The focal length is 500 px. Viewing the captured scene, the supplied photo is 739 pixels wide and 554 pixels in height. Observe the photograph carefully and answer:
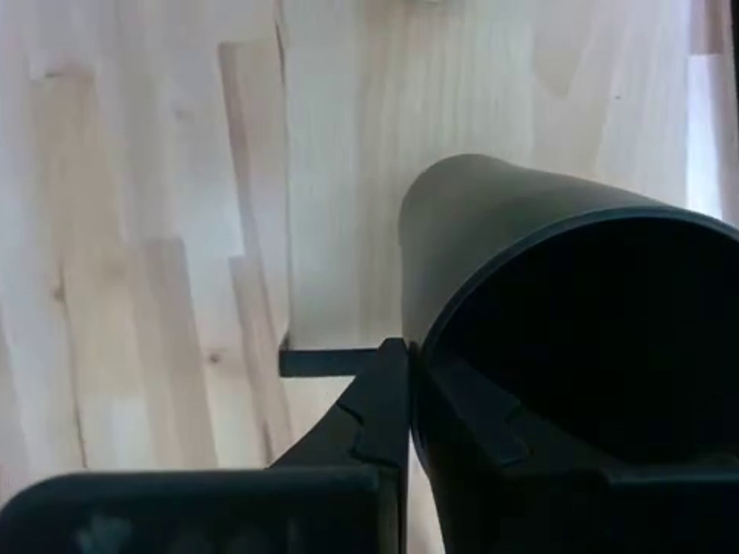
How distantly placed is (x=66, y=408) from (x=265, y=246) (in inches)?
7.41

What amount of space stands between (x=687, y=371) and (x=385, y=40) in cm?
18.6

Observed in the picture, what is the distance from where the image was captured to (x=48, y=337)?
365 mm

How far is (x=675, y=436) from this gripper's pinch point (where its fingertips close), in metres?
0.062

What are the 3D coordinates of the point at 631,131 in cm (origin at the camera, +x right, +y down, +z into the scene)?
(12.9, -7.1, 24.3)

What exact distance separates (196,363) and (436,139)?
25.0cm

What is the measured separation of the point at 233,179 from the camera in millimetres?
370

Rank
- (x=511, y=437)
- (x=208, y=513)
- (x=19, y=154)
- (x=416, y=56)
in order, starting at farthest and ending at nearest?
(x=19, y=154) → (x=416, y=56) → (x=511, y=437) → (x=208, y=513)

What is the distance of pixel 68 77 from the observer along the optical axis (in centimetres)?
35.6

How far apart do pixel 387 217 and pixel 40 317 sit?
0.932ft

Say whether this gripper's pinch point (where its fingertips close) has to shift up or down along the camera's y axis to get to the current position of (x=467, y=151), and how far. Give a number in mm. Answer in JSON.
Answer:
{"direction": "up", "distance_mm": 78}

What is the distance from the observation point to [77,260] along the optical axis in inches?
14.32

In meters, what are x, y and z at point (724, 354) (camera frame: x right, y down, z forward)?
(0.078, 0.017, 0.108)

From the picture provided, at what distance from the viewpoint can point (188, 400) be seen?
0.377 meters

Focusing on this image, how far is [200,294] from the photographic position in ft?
1.225

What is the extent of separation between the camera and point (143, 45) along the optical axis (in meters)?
0.359

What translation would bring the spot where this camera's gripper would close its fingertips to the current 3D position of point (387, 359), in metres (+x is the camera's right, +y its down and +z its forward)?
(-0.009, -0.003, -0.016)

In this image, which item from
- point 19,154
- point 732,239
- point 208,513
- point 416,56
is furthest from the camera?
point 19,154

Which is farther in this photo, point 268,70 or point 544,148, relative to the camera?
point 268,70

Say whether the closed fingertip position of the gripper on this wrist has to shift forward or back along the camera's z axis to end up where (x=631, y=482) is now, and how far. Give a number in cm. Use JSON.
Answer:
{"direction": "back", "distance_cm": 7.2}

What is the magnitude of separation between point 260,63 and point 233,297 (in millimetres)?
173

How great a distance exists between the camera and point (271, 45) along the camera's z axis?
36.7 centimetres

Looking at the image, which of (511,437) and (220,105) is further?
(220,105)

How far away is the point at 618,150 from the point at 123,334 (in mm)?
344

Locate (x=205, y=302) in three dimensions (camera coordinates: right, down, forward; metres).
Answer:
(-0.122, 0.019, 0.374)

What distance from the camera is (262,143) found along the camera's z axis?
371 mm
